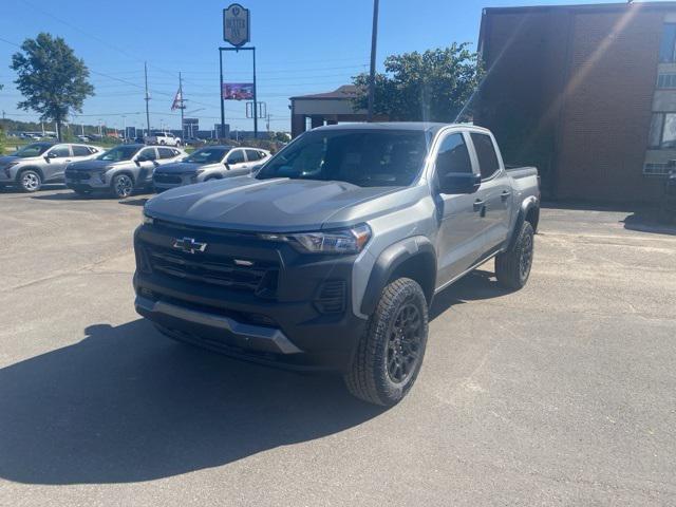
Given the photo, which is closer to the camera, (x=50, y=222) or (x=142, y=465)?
(x=142, y=465)

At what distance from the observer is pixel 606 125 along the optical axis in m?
19.6

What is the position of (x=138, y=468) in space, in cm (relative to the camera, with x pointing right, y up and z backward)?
(-109, -117, -290)

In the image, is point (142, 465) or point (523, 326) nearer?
point (142, 465)

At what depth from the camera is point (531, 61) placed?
68.2ft

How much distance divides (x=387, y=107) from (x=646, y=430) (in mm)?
18425

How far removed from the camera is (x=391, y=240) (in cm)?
341

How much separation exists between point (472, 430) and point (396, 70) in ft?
61.7

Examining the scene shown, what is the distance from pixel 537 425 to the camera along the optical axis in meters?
3.43

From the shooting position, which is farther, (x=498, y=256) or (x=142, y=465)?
(x=498, y=256)

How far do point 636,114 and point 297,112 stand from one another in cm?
2151

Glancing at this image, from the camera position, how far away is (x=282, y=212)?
10.6 feet

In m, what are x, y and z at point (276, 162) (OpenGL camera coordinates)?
(-0.58, 0.86, -5.00)

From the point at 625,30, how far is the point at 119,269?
63.5ft

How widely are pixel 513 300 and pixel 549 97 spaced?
17018 mm

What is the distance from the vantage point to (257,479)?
2.84 meters

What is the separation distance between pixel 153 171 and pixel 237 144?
83.6 ft

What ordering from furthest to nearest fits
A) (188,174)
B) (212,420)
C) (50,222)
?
1. (188,174)
2. (50,222)
3. (212,420)

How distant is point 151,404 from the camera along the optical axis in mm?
3602

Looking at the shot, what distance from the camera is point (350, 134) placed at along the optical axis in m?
4.80

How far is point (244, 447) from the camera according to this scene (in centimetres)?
314

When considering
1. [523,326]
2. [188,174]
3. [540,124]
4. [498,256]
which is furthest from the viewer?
[540,124]

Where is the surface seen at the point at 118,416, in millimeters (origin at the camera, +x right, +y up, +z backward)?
(-1407, -1048, -3418)
